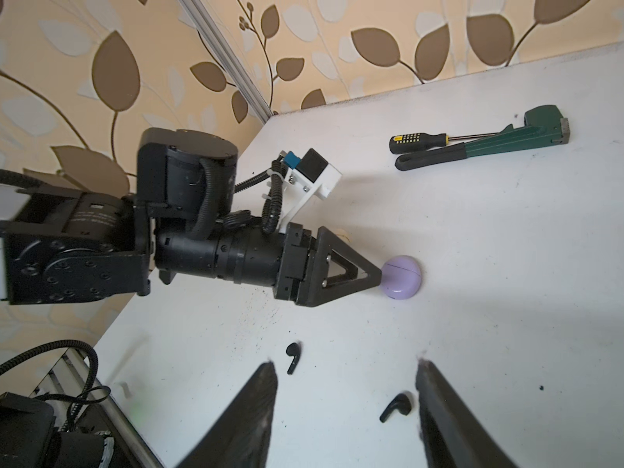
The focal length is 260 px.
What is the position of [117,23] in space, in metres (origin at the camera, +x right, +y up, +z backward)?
(-0.407, 0.418, -0.604)

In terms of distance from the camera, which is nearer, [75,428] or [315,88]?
[75,428]

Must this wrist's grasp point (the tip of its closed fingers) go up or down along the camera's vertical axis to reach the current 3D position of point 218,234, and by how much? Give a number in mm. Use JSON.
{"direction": "up", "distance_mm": 48}

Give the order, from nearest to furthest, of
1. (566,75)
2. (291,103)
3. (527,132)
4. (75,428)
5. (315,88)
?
1. (527,132)
2. (566,75)
3. (75,428)
4. (315,88)
5. (291,103)

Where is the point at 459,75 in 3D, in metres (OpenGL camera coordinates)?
(0.308, 0.310, -0.503)

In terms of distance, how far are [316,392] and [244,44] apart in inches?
31.18

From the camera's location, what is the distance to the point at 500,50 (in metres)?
0.437

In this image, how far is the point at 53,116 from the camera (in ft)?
1.822

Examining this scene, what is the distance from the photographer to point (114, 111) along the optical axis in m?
0.618

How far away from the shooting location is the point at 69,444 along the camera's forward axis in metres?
0.359

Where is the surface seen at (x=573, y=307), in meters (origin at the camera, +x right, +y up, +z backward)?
(0.235, -0.062, -0.210)

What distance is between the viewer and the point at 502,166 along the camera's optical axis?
1.057ft

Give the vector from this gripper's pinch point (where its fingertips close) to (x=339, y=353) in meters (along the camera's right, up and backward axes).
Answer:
(0.023, -0.080, -0.208)

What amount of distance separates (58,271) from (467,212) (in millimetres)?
387

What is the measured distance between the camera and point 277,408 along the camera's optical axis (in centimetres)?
30.9

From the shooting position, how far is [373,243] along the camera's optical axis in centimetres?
36.3

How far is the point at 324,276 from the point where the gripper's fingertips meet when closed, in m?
0.142

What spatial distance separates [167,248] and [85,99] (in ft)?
1.790

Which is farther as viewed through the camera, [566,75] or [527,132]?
[566,75]

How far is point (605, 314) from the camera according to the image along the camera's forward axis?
0.195m

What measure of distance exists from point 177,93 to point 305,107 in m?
0.330

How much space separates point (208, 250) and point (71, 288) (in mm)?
88

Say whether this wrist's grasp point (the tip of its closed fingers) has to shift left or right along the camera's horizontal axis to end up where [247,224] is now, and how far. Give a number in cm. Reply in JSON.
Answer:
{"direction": "left", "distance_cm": 7.0}

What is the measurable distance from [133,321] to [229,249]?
1.442 ft

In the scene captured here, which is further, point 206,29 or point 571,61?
point 206,29

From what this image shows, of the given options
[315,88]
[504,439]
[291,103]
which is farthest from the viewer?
[291,103]

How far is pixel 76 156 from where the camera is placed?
1.916 ft
